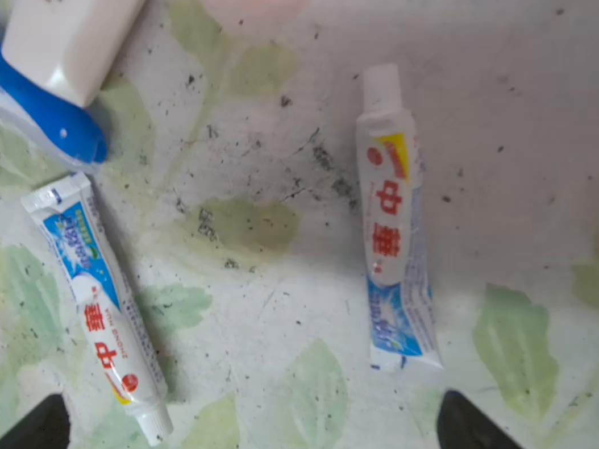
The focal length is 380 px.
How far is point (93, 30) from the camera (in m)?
0.124
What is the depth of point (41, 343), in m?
0.172
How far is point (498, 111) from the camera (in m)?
0.134
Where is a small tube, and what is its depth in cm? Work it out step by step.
Pixel: (61, 207)
Edges: (51, 183), (171, 432)
Span in pixels = sqrt((171 - 51)**2 + (432 - 183)**2) = 276 px
True span ~ 10.5 cm
Depth = focal length * true span / span in pixels = 380 * 10.5 / 276 = 14.5 cm
